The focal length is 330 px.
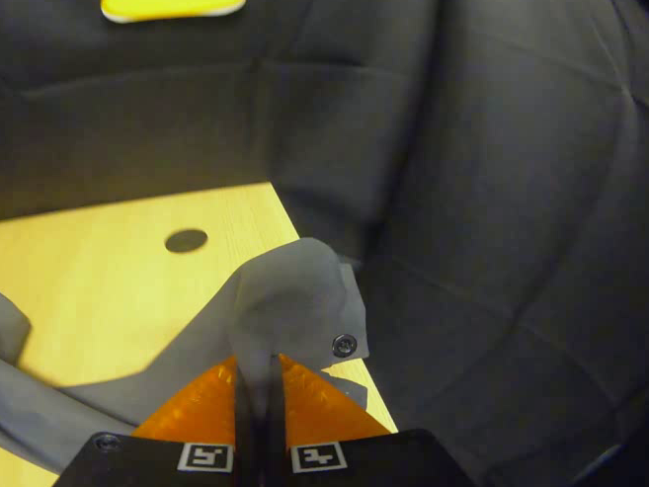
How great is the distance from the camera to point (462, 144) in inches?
13.73

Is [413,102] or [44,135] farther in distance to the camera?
[413,102]

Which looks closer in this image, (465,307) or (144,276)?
(144,276)

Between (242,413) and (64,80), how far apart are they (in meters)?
0.421

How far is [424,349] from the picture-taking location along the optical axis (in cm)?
43.2

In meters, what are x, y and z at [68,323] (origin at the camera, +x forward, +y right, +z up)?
(0.208, -0.222, -0.089)

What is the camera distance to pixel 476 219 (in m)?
0.357

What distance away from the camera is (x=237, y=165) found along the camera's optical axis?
438 millimetres

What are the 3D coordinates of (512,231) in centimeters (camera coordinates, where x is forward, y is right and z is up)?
(33.5, 22.9, 1.1)

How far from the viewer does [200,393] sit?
3.94 inches

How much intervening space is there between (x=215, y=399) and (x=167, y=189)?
0.411m

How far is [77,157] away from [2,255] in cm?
19.8

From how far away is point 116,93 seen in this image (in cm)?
28.0

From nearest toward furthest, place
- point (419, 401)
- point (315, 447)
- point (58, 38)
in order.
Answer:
point (315, 447), point (58, 38), point (419, 401)

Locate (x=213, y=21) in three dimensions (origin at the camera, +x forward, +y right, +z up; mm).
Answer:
(261, -109, 288)

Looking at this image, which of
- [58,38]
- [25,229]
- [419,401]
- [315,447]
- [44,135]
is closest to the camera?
[315,447]

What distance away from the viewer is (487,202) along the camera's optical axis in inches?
13.59

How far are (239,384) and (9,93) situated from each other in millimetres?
453

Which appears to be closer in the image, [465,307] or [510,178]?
[510,178]

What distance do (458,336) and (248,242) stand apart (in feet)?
1.038

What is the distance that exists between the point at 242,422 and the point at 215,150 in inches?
15.93

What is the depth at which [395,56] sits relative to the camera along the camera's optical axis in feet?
1.203

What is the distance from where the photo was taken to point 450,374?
416 millimetres
